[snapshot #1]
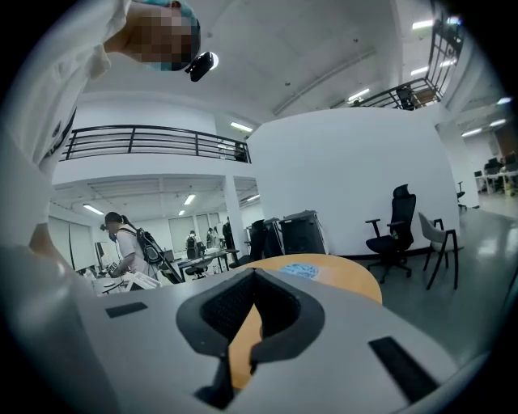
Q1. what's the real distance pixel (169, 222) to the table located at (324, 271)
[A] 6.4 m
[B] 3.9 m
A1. A

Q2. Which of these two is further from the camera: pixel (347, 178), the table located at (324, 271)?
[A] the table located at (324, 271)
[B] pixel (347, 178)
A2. B

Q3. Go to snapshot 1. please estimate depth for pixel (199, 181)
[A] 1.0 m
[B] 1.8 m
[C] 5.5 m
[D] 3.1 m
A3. D

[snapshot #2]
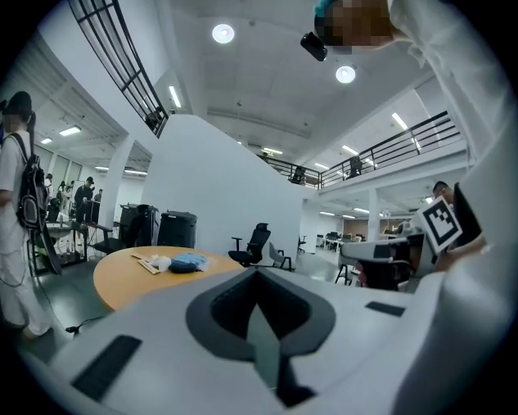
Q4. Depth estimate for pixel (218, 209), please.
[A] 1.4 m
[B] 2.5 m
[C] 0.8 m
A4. B

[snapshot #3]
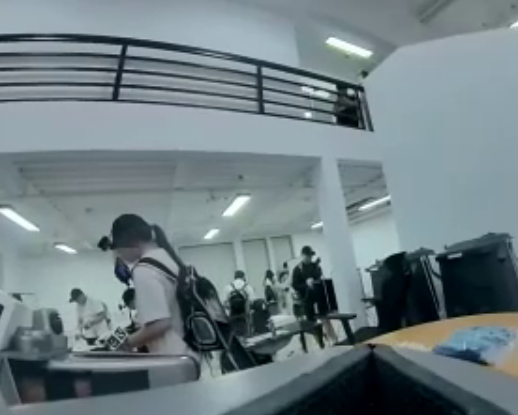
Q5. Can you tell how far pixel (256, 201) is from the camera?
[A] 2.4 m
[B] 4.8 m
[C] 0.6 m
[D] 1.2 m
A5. B

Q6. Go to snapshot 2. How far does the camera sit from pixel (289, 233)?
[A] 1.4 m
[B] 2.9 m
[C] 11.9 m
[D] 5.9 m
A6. B

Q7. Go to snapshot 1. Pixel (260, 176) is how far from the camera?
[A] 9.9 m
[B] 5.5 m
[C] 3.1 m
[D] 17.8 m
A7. C

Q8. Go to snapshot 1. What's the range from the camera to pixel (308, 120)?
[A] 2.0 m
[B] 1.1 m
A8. A

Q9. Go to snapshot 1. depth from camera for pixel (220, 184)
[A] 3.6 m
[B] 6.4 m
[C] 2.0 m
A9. A

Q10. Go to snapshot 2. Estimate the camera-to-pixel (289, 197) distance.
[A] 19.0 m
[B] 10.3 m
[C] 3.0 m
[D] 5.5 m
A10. C

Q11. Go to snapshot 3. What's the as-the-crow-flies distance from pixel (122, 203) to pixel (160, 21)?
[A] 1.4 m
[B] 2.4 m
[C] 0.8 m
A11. B

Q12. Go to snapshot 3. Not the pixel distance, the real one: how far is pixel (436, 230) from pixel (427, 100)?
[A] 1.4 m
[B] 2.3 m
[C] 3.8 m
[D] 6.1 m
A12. A

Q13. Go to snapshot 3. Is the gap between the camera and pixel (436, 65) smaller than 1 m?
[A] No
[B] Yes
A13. A

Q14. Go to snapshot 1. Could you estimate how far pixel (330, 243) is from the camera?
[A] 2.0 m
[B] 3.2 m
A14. A

